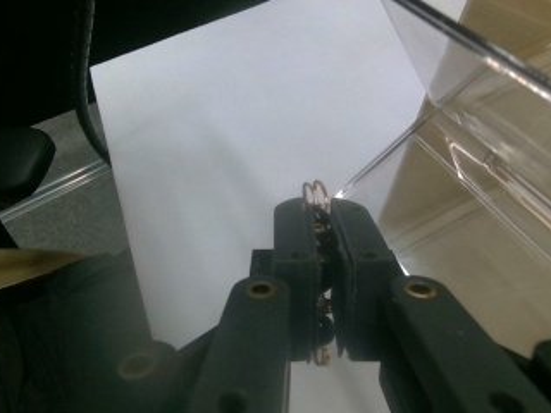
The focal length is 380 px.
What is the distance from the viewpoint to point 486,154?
169 millimetres

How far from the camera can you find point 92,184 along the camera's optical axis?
1390 mm

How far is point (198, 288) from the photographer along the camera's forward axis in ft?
0.955

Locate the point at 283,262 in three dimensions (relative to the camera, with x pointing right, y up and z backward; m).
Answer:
(0.002, -0.012, -0.078)

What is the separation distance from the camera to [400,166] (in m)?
0.218

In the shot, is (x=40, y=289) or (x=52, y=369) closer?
(x=52, y=369)

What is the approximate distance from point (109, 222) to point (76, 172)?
32.4 cm

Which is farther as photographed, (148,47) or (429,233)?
(148,47)

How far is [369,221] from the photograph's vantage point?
0.095 m

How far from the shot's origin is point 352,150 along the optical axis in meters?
0.349

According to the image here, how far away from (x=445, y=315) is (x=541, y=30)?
193 mm

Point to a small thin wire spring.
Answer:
(317, 191)

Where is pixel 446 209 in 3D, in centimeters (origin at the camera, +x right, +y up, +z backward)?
(13.2, -0.2, -28.5)

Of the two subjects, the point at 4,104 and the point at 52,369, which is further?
the point at 4,104

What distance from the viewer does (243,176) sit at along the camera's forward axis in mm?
352

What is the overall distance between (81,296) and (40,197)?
1188 mm

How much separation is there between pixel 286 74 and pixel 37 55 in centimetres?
120.2

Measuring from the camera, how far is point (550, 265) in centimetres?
25.1
